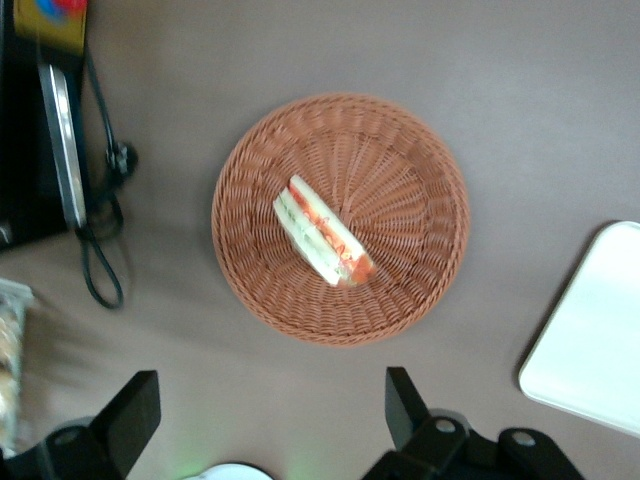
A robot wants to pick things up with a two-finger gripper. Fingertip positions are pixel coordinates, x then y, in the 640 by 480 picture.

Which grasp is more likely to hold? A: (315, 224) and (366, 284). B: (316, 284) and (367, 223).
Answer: B

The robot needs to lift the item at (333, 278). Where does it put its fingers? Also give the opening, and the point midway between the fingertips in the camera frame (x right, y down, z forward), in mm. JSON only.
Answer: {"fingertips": [[295, 268], [354, 212]], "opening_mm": 88, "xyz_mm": [1, -4, 412]}

